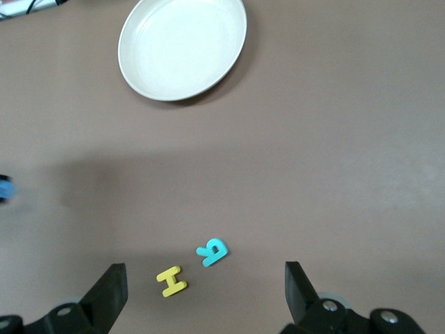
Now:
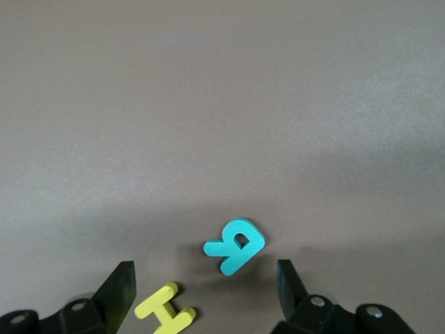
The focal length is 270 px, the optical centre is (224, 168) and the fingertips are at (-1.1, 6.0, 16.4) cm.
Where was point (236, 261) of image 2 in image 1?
[211, 260]
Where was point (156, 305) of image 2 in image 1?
[167, 276]
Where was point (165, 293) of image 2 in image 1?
[173, 270]
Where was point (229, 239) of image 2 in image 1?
[209, 248]
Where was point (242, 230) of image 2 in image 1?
[216, 244]
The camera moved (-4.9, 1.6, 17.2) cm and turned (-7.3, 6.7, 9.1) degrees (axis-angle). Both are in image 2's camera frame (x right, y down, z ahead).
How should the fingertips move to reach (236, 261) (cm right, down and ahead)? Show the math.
Same point in image 1: (211, 260)
Lens distortion: small
Without the rotation = (211, 260) rotated by (7.3, -6.7, -9.1) degrees = (192, 227)
Parallax in x = 192 - 236 = -44 px
Pixels from centre = 192 - 224 = -32 px
Depth = (focal length × move right - pixels from centre × move ahead) / parallax = (270 × (-4.9) - (-32) × 17.2) / (-44) = (-1323 - (-550.4)) / (-44) = -772.6 / (-44) = 17.6 cm
Right of the camera = (x - centre x) × depth / focal length = (236 - 224) × 17.6 / 270 = 0.8 cm
Down from the camera = (y - centre y) × depth / focal length = (261 - 168) × 17.6 / 270 = 6.1 cm
From the fingertips = (right, down, depth) - fingertips = (0.8, 6.1, 17.6) - (-1.1, 6.0, 16.4) = (1.9, 0.1, 1.2) cm
Would closing now pinch that exact spot? maybe
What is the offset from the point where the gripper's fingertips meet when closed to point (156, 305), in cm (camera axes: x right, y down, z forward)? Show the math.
Same point in image 1: (167, 276)
Lens distortion: small
Without the rotation = (167, 276) rotated by (7.3, -6.7, -9.1) degrees = (152, 250)
Parallax in y = 250 - 305 = -55 px
Pixels from centre = 250 - 168 = 82 px
Depth = (focal length × move down - pixels from centre × move ahead) / parallax = (270 × 1.6 - 82 × 17.2) / (-55) = (432 - 1410.4) / (-55) = -978.4 / (-55) = 17.8 cm
Right of the camera = (x - centre x) × depth / focal length = (156 - 224) × 17.8 / 270 = -4.5 cm
Down from the camera = (y - centre y) × depth / focal length = (305 - 168) × 17.8 / 270 = 9.0 cm
From the fingertips = (right, down, depth) - fingertips = (-4.5, 9.0, 17.8) - (-1.1, 6.0, 16.4) = (-3.4, 3.0, 1.4) cm
Would closing now pinch that exact spot? no
